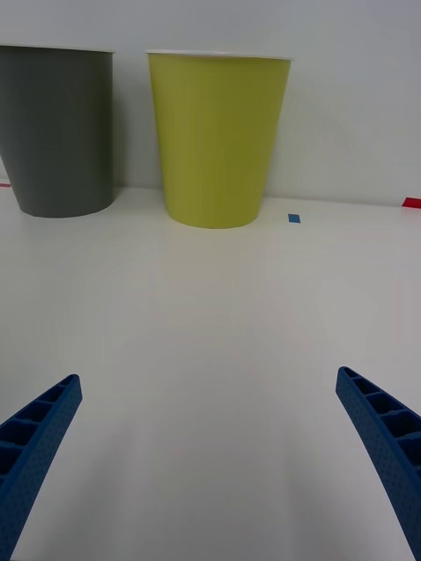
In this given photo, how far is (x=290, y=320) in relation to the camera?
35.6 cm

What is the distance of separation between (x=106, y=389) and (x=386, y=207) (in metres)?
0.628

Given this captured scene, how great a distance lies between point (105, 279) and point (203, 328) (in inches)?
5.59

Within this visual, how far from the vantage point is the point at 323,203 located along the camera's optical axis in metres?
0.669

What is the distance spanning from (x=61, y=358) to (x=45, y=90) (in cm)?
36.1

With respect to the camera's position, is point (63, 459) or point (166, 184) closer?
point (63, 459)

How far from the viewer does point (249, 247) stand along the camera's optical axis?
495 millimetres

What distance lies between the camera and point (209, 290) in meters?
0.395

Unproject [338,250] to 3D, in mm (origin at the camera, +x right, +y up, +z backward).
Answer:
(185, 43, -498)

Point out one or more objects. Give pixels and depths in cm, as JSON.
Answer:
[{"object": "gray bin", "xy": [58, 130], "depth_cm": 48.1}]

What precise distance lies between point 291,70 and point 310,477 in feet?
1.961

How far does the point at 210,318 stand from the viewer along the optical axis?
0.352 metres

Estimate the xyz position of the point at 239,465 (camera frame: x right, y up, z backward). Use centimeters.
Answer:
(1.9, -12.0, -22.3)

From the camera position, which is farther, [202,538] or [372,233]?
[372,233]

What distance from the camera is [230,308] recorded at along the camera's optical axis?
0.367m

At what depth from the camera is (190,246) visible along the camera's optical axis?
0.487 metres

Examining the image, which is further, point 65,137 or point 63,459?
point 65,137

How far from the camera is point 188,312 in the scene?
35.9 cm
